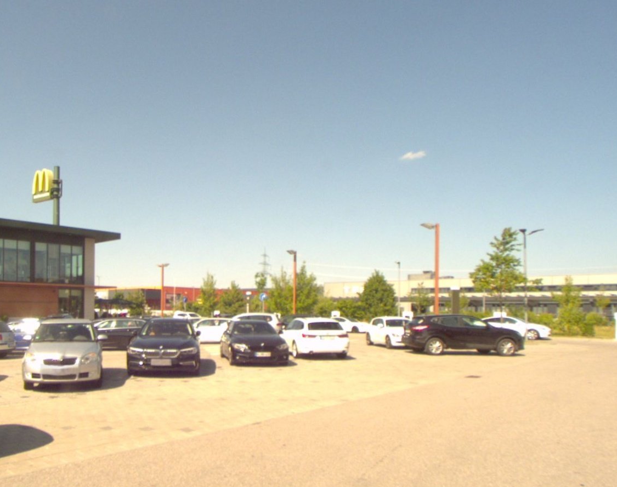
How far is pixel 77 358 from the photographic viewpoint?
915cm

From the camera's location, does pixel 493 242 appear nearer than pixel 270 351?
No

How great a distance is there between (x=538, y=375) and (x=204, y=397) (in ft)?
31.5

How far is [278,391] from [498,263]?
21808 millimetres

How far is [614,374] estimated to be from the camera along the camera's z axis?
15082 millimetres

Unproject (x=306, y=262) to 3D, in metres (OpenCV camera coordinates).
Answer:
(-0.53, 1.46, 37.28)

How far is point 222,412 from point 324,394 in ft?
9.53

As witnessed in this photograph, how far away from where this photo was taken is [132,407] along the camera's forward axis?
8506mm

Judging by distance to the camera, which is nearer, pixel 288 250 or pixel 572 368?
pixel 572 368

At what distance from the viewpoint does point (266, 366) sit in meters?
15.8

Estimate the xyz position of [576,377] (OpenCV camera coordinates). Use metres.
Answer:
(6.68, 3.57, 14.51)

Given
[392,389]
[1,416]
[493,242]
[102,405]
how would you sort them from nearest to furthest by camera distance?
1. [1,416]
2. [102,405]
3. [392,389]
4. [493,242]

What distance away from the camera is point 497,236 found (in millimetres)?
30731

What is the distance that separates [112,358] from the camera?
17163 millimetres

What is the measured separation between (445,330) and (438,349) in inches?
30.0

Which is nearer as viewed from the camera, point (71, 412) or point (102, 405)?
point (71, 412)

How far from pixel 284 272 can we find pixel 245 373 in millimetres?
24601

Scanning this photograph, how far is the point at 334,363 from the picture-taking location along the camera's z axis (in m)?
17.0

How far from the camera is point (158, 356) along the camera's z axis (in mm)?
11425

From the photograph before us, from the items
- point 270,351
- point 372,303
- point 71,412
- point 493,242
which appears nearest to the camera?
point 71,412

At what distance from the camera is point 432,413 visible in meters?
8.78

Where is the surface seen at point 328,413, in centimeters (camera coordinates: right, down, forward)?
(30, 296, 867)

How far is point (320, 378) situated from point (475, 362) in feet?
24.8
